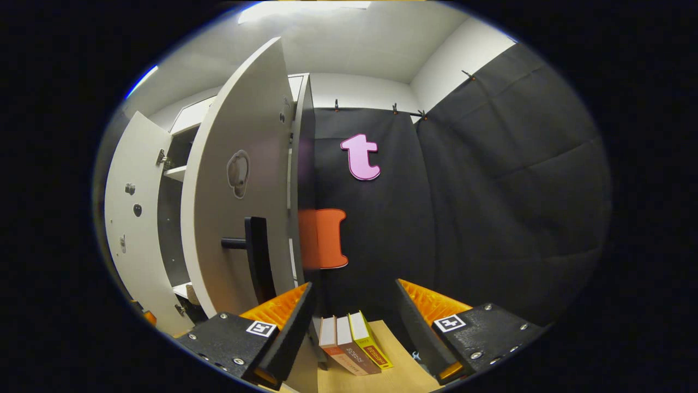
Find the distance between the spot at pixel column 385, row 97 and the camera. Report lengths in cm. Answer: Roughly 149.5 cm
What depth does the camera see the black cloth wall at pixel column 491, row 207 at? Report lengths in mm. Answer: Roughly 531 mm
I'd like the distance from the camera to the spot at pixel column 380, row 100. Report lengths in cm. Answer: Roughly 144.7 cm
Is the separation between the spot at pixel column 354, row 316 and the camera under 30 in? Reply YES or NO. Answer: YES
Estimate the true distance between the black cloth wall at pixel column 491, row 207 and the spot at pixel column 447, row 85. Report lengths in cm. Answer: Roughly 135.1 cm
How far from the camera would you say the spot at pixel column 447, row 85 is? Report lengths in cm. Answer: Roughly 104.4 cm
